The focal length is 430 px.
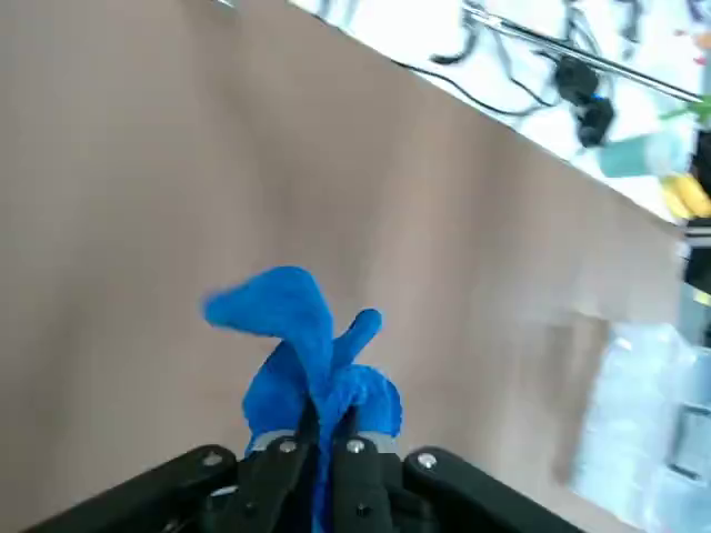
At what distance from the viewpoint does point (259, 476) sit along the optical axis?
92 millimetres

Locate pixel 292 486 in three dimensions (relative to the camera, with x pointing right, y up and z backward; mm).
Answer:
(-14, -47, -94)

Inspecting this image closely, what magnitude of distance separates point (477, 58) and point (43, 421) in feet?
2.177

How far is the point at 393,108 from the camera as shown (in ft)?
1.739

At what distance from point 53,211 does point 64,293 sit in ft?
0.215

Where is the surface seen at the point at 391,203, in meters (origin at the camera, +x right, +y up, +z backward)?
(0.042, 0.085, -0.535)

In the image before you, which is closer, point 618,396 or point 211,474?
point 211,474

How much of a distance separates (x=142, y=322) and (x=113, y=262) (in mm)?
57

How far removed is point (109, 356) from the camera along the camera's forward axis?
0.363 meters

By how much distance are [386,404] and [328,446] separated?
26 mm

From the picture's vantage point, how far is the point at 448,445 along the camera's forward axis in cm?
61.6

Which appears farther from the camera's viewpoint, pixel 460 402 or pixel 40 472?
pixel 460 402

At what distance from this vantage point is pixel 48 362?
33.9 centimetres

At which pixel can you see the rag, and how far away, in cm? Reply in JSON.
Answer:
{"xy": [316, 360], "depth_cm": 13.6}

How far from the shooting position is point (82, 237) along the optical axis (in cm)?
34.9

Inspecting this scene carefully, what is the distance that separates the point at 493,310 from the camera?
662mm

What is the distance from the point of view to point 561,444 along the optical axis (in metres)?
0.801

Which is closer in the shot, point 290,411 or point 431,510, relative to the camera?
point 431,510
